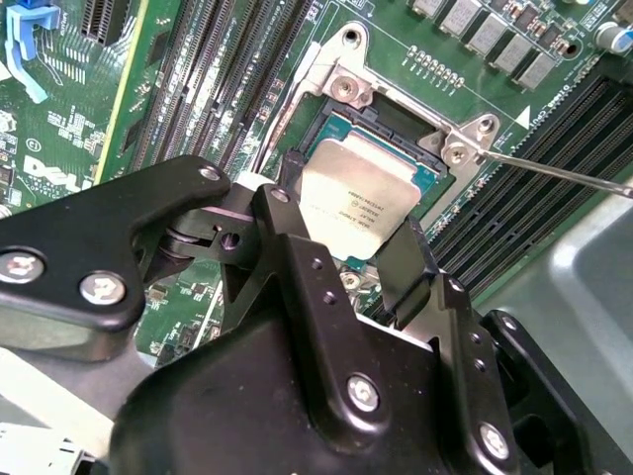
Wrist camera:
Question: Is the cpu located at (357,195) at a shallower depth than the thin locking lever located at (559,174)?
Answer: No.

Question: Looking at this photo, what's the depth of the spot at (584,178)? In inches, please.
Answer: 4.0 inches.

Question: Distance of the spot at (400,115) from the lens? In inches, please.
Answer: 5.3 inches.

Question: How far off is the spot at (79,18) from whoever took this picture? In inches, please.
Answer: 4.6 inches.

